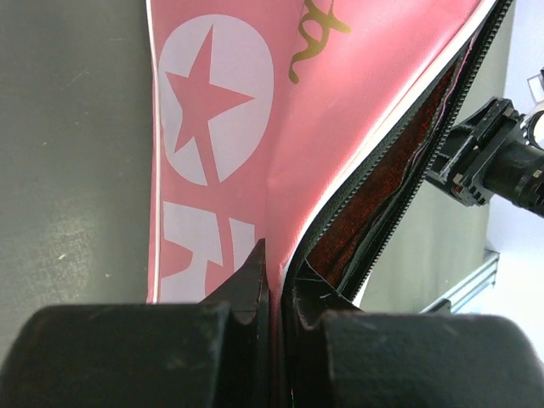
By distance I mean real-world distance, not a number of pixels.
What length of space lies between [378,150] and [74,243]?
22.6 centimetres

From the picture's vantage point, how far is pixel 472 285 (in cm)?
68.6

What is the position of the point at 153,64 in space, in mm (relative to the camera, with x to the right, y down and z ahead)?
(-86, -98, 231)

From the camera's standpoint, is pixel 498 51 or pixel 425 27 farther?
pixel 498 51

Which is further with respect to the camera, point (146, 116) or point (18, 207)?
point (146, 116)

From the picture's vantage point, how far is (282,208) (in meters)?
0.097

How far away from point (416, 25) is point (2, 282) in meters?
0.269

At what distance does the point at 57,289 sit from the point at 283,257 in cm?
21.6

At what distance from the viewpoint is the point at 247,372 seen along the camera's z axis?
0.182 ft

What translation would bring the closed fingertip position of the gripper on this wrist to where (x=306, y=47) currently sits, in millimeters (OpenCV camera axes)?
(8, -68, -48)

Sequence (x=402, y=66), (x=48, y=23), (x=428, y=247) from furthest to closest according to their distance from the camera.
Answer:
(x=428, y=247)
(x=48, y=23)
(x=402, y=66)

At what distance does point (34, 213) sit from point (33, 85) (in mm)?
81

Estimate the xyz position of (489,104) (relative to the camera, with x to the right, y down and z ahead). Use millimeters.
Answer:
(221, -104, 341)

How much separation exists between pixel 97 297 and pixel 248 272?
201 mm

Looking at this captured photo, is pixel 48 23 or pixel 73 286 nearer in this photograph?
pixel 48 23

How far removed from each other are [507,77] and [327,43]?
65.8 centimetres

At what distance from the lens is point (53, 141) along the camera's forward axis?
0.699 ft

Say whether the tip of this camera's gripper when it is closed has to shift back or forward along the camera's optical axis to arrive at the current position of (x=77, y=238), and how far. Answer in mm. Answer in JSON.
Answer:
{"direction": "forward", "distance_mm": 85}

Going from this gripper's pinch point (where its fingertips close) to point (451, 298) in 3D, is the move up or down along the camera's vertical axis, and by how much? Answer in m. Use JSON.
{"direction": "down", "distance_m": 0.164}

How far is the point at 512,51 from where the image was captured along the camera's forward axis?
0.575 metres

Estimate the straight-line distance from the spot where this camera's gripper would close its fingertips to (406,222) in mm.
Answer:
381

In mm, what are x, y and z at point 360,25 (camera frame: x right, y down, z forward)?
(25, -52, 96)

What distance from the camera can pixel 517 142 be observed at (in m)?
0.338

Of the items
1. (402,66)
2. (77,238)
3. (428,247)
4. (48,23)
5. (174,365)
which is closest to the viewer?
(174,365)

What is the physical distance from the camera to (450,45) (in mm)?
91

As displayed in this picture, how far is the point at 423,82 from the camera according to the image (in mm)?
91

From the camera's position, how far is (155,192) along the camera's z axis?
0.833 feet
